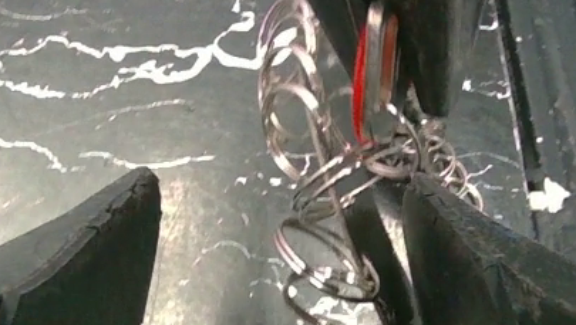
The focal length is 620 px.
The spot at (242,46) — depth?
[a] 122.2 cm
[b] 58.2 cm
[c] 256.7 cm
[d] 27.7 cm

[d]

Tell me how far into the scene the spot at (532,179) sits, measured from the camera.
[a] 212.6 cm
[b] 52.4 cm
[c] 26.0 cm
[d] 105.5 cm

[c]

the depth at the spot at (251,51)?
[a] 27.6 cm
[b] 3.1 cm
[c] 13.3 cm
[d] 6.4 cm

[a]

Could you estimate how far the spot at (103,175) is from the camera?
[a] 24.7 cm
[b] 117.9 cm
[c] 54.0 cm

[a]

